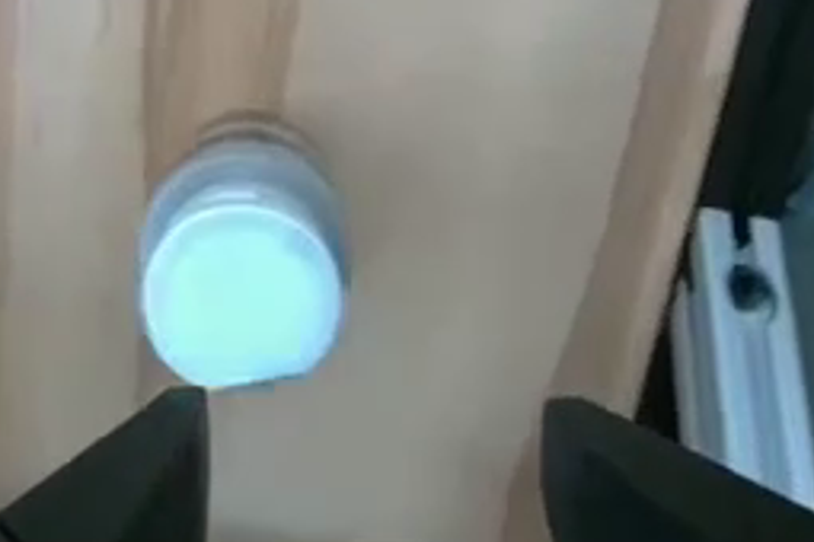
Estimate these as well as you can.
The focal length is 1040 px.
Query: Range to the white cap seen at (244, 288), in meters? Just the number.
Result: 0.139
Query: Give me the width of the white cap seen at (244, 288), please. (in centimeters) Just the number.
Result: 2.7
